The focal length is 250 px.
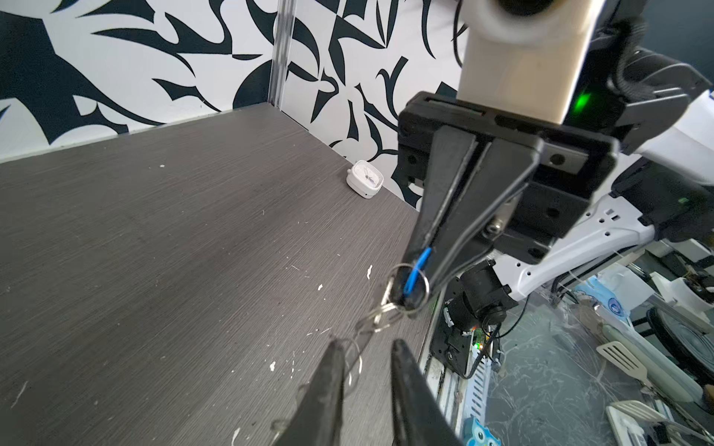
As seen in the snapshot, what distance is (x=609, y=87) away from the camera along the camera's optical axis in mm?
165

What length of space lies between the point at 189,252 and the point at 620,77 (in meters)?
0.54

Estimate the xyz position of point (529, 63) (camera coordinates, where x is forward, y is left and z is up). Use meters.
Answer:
(0.103, -0.067, 0.058)

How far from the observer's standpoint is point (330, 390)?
70 millimetres

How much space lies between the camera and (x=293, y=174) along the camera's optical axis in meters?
0.63

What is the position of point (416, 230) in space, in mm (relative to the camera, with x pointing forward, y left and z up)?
(106, -21, -7)

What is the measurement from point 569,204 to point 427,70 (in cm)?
60.4

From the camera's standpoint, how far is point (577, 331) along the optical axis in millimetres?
633

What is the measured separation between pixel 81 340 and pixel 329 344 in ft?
0.98

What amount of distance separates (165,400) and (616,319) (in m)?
0.89

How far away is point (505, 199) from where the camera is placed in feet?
0.34

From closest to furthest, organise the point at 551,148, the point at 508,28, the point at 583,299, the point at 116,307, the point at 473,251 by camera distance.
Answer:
the point at 508,28, the point at 551,148, the point at 473,251, the point at 116,307, the point at 583,299

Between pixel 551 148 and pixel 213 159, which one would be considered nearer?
pixel 551 148

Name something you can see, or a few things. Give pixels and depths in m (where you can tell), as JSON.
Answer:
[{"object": "white square clock", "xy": [365, 178], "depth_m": 0.670}, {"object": "keyring", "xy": [380, 313]}]

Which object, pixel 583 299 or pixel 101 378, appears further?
pixel 583 299

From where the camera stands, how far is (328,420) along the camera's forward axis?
0.06m

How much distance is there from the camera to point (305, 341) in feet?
1.26

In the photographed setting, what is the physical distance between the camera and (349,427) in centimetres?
33.4
